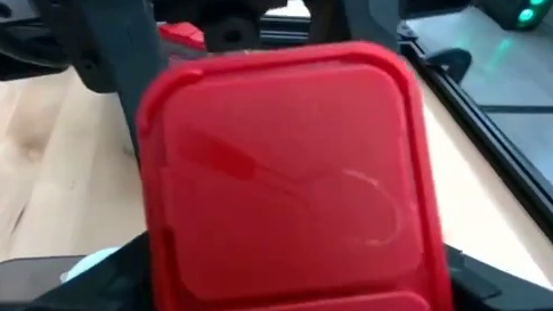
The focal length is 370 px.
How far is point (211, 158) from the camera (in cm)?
6.1
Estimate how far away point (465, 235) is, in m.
0.342
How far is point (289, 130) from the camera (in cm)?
6.1
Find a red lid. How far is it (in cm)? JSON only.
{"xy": [302, 285], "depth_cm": 5.7}
